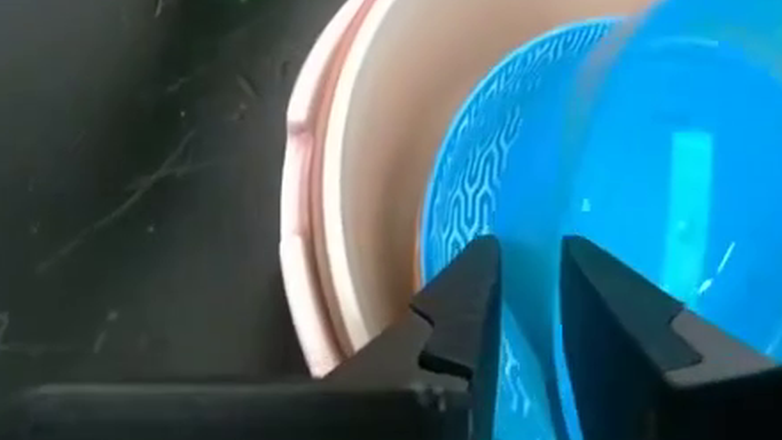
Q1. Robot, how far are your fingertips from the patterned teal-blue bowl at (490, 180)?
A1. About 0.024 meters straight-line.

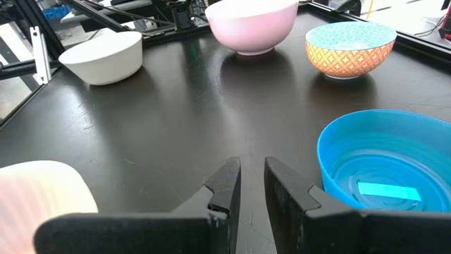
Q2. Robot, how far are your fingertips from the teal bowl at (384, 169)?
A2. About 0.158 meters straight-line.

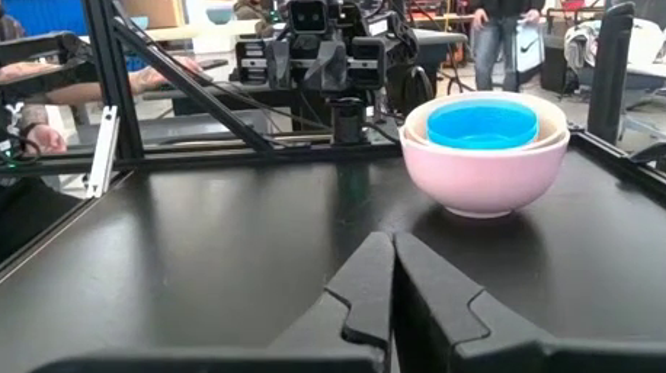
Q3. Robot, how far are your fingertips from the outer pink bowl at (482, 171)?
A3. About 0.371 meters straight-line.

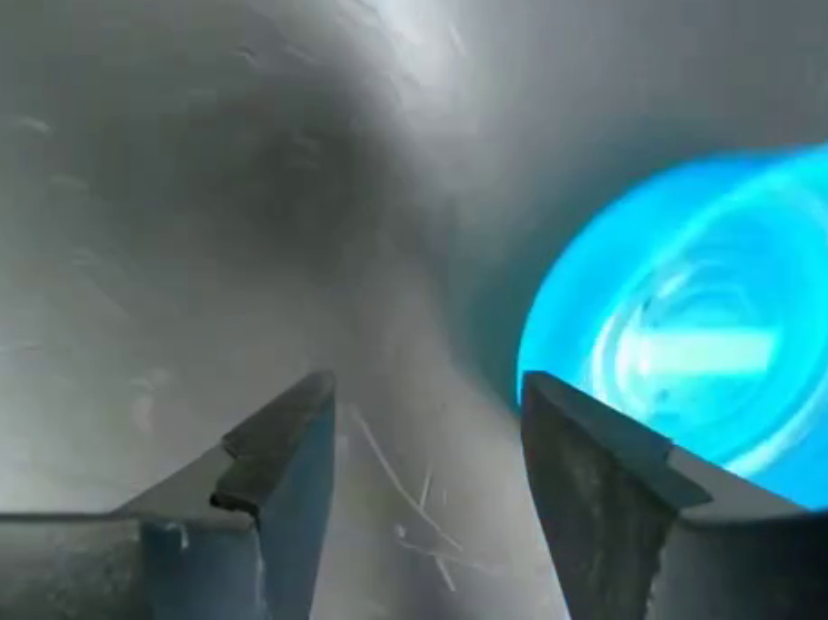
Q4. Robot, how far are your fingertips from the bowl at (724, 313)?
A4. About 0.078 meters straight-line.

